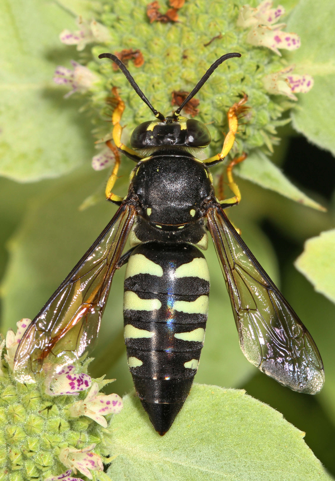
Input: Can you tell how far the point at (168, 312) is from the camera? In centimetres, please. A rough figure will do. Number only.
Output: 4
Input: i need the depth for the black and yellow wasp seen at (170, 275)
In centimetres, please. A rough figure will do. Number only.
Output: 4
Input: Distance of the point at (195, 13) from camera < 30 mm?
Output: Nope
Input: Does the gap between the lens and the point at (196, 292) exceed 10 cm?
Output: Nope
